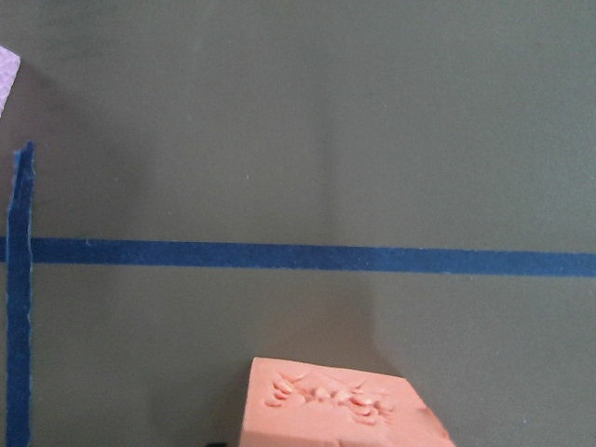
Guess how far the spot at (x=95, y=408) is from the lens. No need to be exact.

Depth: 17 cm.

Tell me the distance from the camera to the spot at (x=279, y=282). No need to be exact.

Its depth is about 17 cm.

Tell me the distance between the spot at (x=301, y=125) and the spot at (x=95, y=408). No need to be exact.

Around 14 cm.

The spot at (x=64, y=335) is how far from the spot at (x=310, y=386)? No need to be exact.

It's about 10 cm.

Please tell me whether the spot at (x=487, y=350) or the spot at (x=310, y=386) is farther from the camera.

My answer is the spot at (x=487, y=350).

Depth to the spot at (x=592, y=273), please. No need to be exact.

I'd say 18 cm.

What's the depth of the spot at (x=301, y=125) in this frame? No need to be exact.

Around 17 cm.

